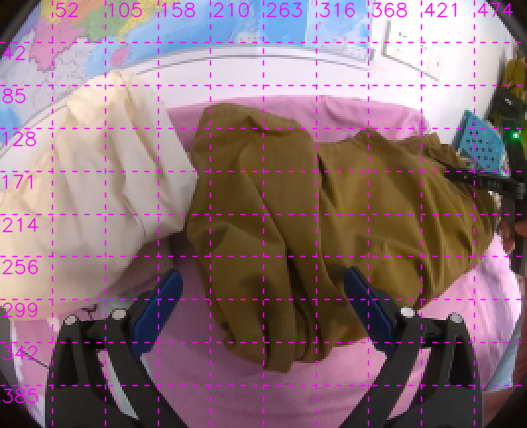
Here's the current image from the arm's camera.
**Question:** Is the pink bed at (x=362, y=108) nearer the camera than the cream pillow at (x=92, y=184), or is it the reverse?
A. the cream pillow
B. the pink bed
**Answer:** A

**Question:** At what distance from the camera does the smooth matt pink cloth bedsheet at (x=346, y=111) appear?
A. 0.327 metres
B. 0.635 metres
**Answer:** A

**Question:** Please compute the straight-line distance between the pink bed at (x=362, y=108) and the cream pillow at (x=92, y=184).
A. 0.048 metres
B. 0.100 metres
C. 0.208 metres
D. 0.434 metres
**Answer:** D

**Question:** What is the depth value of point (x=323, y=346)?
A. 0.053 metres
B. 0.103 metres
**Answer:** B

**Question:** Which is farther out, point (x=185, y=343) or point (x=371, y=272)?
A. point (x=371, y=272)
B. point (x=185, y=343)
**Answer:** B

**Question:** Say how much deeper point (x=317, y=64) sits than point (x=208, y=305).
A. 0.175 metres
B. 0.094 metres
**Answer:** B

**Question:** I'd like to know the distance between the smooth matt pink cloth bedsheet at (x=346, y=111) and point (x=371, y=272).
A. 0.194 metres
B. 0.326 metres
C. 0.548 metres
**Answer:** B

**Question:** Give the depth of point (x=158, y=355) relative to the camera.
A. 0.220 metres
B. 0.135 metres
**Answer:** B

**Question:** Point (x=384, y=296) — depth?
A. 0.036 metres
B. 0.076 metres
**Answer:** B

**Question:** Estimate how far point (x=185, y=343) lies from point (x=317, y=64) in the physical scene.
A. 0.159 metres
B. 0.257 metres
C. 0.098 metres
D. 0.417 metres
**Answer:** D

